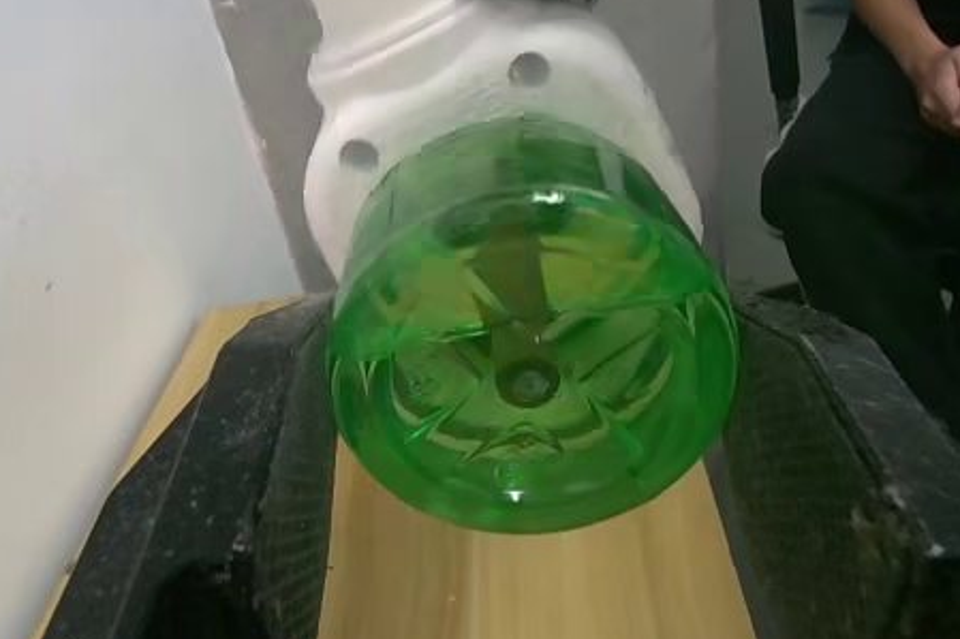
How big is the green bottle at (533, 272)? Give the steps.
Actual span: about 4.8 cm
Edges: (533, 118), (533, 531)
Span in the image = 531 - 118 = 413 px
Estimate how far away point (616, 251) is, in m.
0.084
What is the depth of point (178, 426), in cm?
7.3
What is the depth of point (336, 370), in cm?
8.8
